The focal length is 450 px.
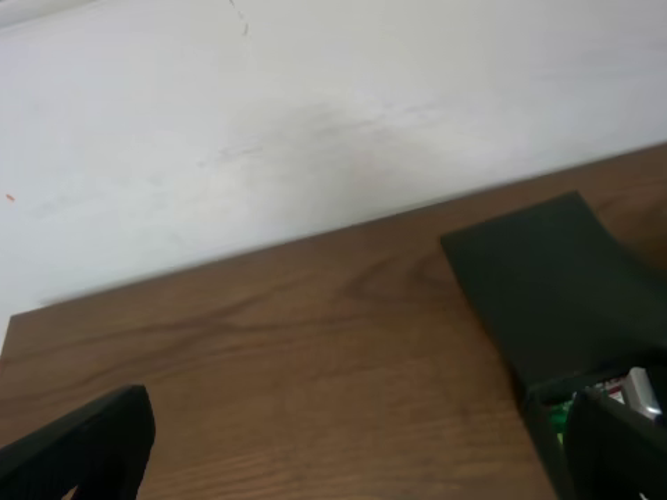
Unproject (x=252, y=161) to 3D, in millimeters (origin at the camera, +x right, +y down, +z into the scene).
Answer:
(-104, -114, 589)

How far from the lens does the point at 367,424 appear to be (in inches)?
19.89

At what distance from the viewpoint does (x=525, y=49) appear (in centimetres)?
50.6

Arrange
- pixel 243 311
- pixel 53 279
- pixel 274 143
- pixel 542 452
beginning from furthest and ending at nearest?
pixel 53 279 > pixel 243 311 > pixel 274 143 > pixel 542 452

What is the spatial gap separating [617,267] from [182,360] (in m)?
0.551

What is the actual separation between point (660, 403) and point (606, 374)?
128 millimetres

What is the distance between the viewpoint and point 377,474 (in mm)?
476

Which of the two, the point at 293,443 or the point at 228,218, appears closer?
the point at 293,443

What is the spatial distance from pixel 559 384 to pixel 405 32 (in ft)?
1.282

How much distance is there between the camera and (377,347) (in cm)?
55.0

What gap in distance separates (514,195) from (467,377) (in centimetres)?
27.2

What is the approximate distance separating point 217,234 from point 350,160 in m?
0.232

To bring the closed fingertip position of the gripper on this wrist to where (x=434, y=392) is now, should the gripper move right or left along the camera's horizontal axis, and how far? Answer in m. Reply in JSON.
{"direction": "right", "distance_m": 0.111}

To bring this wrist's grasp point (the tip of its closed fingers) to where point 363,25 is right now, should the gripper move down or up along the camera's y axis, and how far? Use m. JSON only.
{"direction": "up", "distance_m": 0.268}

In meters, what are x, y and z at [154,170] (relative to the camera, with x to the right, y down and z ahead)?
(-0.226, -0.101, 0.582)

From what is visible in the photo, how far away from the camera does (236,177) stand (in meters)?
0.606

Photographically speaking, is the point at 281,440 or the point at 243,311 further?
the point at 243,311

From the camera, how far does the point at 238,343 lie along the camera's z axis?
1.961 ft

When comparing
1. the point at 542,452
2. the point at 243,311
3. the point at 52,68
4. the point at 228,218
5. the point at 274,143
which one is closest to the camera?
the point at 542,452

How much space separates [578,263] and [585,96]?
21.9 centimetres

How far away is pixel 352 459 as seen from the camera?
19.31 inches

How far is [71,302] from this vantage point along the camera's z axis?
0.701 metres

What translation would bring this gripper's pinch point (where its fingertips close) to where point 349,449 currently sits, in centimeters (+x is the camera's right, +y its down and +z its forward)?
(1.4, 18.7, 40.1)

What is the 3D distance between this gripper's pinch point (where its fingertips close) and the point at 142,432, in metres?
0.043

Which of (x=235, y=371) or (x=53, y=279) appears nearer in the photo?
(x=235, y=371)

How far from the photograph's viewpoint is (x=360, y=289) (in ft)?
1.965

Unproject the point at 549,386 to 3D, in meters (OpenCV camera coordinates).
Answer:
(0.204, 0.129, 0.415)
